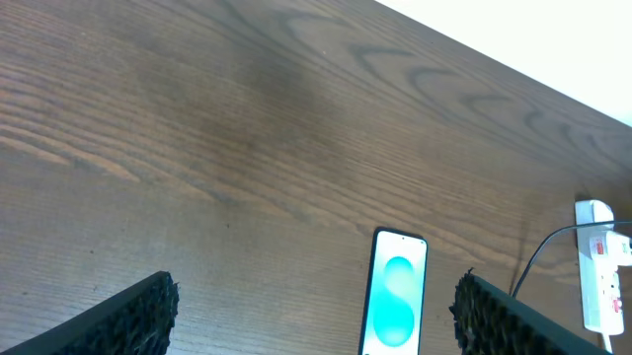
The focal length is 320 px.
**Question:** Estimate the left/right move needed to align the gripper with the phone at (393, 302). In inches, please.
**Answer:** right 3.5 inches

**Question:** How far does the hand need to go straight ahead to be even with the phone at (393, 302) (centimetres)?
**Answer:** 20.5 centimetres

